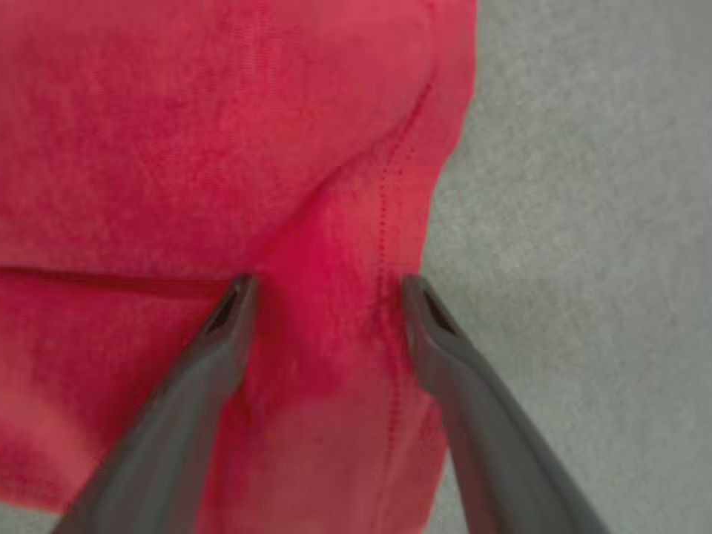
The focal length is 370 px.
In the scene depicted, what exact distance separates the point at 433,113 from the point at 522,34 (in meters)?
0.037

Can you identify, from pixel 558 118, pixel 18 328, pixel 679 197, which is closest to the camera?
pixel 18 328

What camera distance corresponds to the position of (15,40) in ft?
0.245

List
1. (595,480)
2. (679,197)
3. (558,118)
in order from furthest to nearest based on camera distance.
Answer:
(595,480) > (679,197) > (558,118)

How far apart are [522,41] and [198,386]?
0.427 feet

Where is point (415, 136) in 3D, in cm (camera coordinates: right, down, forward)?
(1.7, -3.8, 10.7)

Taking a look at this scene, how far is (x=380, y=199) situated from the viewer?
10.7cm

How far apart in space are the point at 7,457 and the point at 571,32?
0.703 feet

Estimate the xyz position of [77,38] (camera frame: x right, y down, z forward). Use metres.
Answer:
(-0.067, -0.055, 0.079)

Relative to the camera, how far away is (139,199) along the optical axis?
91 millimetres

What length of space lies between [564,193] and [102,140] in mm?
143

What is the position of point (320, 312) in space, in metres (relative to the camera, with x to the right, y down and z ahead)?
(-0.010, 0.013, 0.104)

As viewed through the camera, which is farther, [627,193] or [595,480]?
[595,480]

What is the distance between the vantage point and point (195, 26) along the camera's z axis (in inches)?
3.36

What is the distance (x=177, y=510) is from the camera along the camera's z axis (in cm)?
5.9

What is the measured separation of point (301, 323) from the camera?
10.4 cm

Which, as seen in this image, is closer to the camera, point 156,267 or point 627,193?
point 156,267

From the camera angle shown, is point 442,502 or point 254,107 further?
point 442,502

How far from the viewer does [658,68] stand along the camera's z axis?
13.0 centimetres

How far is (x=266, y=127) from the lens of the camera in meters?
0.095

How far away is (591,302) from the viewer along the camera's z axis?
5.77 inches

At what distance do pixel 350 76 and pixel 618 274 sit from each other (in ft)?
0.415

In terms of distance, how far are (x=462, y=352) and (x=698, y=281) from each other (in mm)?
151
